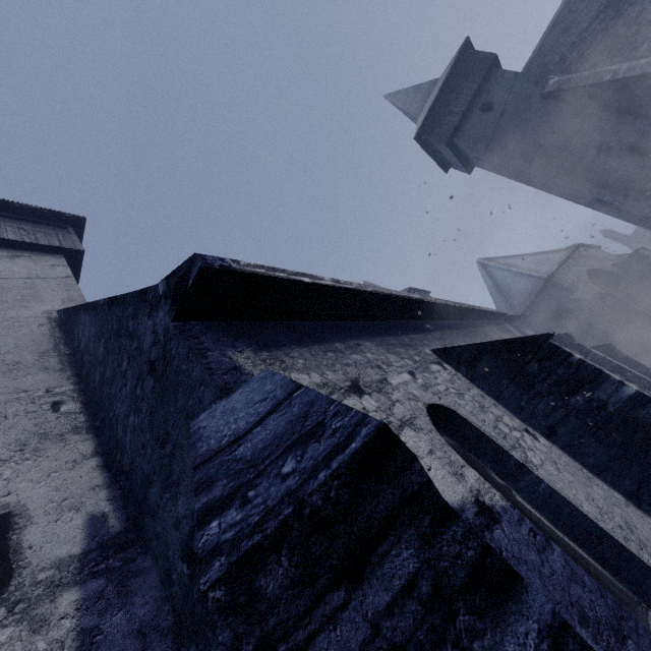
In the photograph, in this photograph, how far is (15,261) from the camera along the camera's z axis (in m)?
6.82

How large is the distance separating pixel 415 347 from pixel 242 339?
3.25 meters

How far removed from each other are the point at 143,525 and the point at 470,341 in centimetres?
705

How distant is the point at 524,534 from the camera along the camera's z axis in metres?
2.67

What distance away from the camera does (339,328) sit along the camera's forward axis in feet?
15.5

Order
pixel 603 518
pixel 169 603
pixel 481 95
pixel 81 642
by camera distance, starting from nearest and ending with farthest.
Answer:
pixel 81 642 < pixel 169 603 < pixel 603 518 < pixel 481 95

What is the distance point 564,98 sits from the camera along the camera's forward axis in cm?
1245

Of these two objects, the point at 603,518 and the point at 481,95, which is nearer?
the point at 603,518

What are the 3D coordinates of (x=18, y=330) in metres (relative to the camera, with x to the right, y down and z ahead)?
(-5.01, 0.07, 5.32)

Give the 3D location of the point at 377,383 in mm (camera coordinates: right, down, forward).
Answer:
(609, 679, 3781)

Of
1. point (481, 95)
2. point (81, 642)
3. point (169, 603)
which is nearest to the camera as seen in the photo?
point (81, 642)

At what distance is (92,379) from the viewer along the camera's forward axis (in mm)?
4684

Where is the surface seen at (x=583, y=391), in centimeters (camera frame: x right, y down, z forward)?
(349, 89, 440)

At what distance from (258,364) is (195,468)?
1508mm

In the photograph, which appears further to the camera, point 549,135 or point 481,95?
point 481,95

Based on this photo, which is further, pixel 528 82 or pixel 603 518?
pixel 528 82

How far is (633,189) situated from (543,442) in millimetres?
11929

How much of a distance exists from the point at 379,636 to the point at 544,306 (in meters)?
20.9

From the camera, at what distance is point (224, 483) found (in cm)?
129

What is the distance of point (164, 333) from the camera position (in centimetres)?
309

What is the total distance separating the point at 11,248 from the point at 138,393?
21.5ft

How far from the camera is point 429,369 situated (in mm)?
4914

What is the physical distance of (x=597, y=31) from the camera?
11.6m
